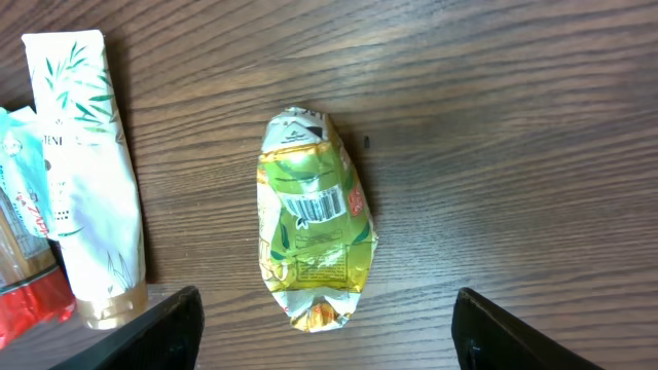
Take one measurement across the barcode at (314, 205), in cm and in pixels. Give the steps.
Real span ≈ 2.8 cm
Endpoints: (288, 209), (343, 201)
Span in the image = √((343 - 288)² + (209 - 201)²) = 56 px
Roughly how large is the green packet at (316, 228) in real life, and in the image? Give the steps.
Real span ≈ 12.4 cm
Endpoints: (313, 112), (320, 330)
Span in the image = √((320 - 313)² + (330 - 112)²) = 218 px
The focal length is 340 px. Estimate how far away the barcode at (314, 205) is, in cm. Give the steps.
Distance from the camera = focal length · real span / span in the image = 340 · 2.8 / 56 = 17.0 cm
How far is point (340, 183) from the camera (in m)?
0.169
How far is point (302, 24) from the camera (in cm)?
19.2
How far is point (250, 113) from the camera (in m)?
0.218
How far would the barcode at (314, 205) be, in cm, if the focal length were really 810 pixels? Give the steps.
Distance from the camera = focal length · real span / span in the image = 810 · 2.8 / 56 = 40.5 cm
